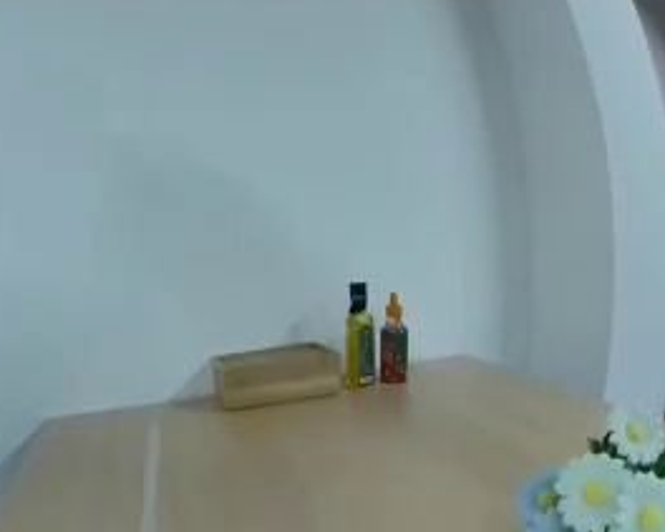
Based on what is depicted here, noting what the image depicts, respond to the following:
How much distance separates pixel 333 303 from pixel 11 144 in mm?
745

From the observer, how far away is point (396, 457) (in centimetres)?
49.5

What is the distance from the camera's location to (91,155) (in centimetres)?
64.5

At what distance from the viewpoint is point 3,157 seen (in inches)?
22.11

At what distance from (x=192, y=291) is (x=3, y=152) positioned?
47.8cm

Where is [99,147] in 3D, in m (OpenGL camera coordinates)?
(-0.419, 0.255, -0.653)

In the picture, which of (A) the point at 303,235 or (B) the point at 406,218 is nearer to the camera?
(A) the point at 303,235

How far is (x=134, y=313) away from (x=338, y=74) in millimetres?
692

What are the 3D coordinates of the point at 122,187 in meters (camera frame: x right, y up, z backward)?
(-0.382, 0.170, -0.669)

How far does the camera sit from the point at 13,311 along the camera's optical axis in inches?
21.69

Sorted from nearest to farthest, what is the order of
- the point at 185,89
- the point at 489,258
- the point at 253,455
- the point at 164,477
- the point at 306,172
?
the point at 164,477, the point at 253,455, the point at 185,89, the point at 306,172, the point at 489,258

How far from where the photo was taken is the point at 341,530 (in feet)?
1.10

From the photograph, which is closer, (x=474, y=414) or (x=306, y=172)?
(x=474, y=414)

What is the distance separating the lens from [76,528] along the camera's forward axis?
0.27 meters

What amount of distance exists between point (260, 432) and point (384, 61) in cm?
87.2

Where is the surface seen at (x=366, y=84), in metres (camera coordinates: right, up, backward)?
(0.097, 0.411, -0.931)

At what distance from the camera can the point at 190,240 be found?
2.381 feet

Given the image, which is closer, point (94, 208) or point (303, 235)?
point (94, 208)

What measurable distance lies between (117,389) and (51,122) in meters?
0.56

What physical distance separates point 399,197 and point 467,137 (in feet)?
0.94

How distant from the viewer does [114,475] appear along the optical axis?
0.39 metres

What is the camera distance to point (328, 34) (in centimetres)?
89.8

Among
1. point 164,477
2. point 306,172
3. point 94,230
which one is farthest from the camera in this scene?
point 306,172
